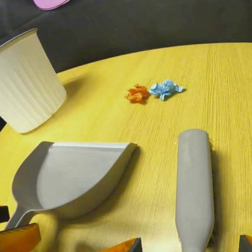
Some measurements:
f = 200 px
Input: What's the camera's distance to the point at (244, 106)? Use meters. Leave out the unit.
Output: 0.306
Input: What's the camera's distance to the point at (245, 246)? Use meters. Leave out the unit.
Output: 0.100
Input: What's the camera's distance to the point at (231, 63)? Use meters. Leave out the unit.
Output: 0.439
